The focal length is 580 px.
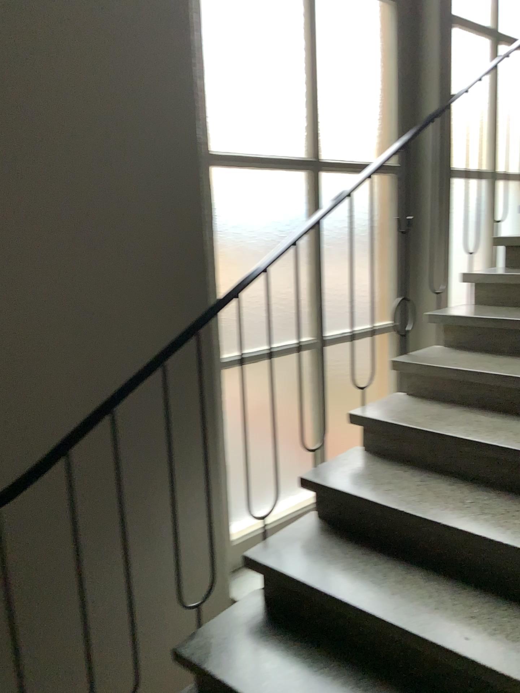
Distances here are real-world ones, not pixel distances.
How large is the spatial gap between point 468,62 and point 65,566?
362 cm

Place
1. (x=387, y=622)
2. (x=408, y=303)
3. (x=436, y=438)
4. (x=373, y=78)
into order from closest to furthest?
(x=387, y=622) < (x=436, y=438) < (x=373, y=78) < (x=408, y=303)

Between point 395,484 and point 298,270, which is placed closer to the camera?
point 395,484

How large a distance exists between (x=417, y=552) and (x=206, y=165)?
1483 mm

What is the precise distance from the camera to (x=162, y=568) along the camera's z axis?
206cm

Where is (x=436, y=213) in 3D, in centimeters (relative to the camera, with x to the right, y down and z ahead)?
(93, -66, 304)

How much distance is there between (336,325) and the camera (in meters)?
3.06

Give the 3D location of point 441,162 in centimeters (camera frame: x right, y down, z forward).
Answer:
(89, -86, 280)

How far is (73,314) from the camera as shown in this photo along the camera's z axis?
1.77 meters

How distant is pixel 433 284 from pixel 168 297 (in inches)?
68.5

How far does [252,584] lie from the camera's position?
204 cm

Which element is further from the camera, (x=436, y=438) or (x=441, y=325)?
(x=441, y=325)

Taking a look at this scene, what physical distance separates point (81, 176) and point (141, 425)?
32.7 inches

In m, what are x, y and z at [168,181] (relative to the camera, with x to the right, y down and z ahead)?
(-0.30, -0.53, 1.93)

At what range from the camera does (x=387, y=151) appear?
292 cm

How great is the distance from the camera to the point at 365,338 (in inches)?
131

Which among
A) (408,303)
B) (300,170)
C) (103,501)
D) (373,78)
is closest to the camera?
(103,501)

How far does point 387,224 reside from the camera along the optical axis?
3287 millimetres

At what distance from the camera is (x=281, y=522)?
2709 mm

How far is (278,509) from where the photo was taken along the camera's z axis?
273 cm

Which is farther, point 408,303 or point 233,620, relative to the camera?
point 408,303

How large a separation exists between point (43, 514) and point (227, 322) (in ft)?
3.41

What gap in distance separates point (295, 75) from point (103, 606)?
2.30m
